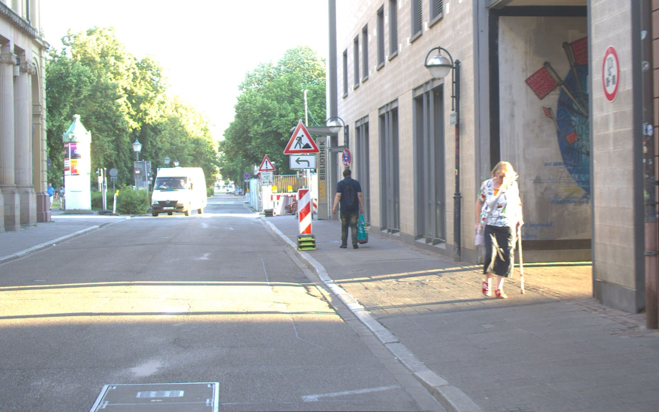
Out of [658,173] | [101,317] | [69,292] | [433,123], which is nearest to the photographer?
[658,173]

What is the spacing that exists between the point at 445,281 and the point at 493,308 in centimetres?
383

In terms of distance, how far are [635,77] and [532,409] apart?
5.20 m

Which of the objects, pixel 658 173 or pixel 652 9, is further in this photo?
pixel 652 9

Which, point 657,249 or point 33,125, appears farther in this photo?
point 33,125

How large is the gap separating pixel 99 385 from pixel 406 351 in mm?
3180

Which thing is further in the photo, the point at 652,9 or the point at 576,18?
the point at 576,18

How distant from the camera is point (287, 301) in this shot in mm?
15778

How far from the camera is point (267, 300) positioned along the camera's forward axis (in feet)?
52.2

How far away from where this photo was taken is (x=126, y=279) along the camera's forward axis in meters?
19.2

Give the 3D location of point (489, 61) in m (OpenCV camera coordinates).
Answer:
(2.66, -2.27, 19.26)

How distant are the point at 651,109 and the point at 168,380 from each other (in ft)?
18.3

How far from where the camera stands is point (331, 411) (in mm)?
8134

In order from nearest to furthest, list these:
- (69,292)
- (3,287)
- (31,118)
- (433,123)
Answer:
(69,292) → (3,287) → (433,123) → (31,118)

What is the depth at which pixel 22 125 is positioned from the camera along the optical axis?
130ft

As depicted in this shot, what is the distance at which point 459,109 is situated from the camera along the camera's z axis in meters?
21.6

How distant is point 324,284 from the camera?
19.1m

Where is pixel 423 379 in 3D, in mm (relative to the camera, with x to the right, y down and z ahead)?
(779, 1427, 9529)

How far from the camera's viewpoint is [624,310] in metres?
12.5

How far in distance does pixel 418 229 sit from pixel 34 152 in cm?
2008

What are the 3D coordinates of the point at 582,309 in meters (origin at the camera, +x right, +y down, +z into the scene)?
(2.78, 1.17, 12.79)

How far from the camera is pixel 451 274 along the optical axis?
18.5 metres

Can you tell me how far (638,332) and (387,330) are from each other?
275cm
